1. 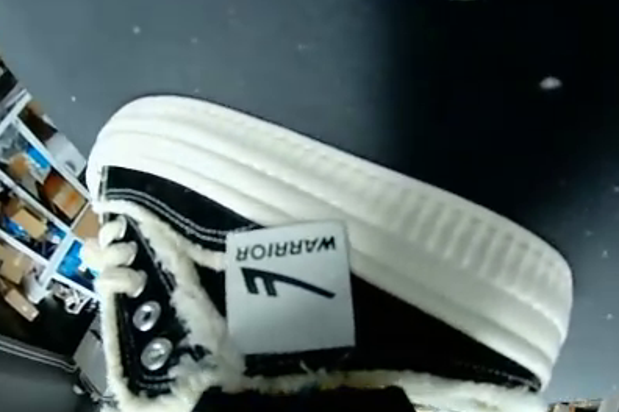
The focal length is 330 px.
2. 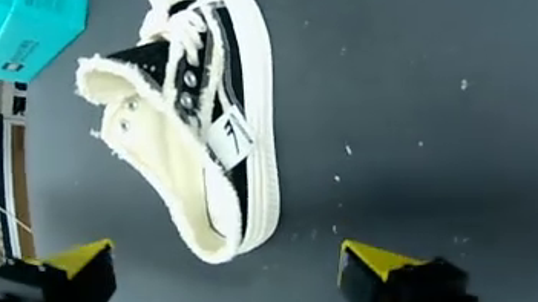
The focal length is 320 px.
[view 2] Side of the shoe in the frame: left.
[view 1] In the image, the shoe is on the right.
